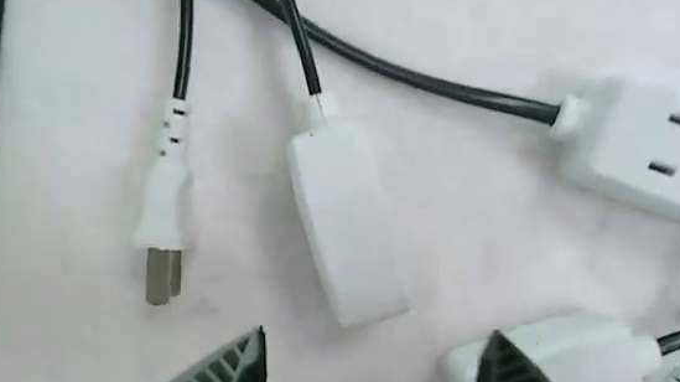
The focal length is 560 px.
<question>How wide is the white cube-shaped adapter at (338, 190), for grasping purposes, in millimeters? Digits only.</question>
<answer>22</answer>
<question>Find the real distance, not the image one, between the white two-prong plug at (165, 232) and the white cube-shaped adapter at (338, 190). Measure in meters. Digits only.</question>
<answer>0.050</answer>
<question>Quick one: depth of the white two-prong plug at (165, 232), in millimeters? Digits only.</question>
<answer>155</answer>
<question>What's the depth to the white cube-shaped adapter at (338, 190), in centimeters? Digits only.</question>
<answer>14.1</answer>
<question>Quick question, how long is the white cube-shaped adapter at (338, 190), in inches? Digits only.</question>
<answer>2.4</answer>
